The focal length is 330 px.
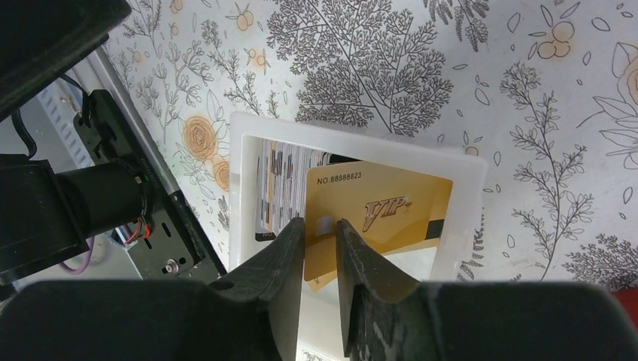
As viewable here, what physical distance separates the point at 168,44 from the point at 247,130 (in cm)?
16.9

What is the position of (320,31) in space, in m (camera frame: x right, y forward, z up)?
(-0.001, 0.211, 0.099)

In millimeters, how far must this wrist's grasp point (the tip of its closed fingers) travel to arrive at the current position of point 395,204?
38

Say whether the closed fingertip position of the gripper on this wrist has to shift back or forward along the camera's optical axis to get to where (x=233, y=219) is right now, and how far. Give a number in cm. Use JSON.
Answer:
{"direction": "forward", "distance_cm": 3.3}

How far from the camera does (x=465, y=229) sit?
0.129 meters

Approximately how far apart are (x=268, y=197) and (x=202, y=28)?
0.164 metres

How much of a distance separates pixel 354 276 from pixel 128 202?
0.288 m

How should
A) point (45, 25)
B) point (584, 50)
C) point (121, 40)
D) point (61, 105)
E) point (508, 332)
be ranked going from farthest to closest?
point (61, 105) → point (121, 40) → point (584, 50) → point (45, 25) → point (508, 332)

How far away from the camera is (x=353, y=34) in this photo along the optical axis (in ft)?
0.665

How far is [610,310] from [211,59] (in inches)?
10.82

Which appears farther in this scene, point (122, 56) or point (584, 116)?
point (122, 56)

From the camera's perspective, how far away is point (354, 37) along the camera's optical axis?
0.203 meters

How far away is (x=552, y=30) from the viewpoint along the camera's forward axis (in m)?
0.160

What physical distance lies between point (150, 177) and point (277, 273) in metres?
0.281

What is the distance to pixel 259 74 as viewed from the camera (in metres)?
0.240

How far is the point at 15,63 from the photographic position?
8.4 cm

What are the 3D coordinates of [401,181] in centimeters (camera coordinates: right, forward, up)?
(3.7, 15.3, 0.1)

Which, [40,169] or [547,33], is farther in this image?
[40,169]

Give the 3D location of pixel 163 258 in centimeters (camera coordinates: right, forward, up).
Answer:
(-16.6, 33.9, -7.8)

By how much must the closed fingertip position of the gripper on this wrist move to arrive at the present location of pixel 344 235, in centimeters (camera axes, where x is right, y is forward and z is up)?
(0.9, -3.3, 0.0)

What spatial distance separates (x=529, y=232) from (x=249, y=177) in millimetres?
163

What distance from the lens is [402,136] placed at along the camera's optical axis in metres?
0.206

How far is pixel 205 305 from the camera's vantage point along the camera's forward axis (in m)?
0.036

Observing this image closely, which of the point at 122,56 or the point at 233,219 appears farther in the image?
the point at 122,56

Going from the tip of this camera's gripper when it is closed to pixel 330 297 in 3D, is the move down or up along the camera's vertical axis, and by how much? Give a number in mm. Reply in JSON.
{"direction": "down", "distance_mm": 74}

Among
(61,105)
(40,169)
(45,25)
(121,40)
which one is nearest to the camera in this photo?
(45,25)

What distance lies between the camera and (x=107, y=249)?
0.397 m
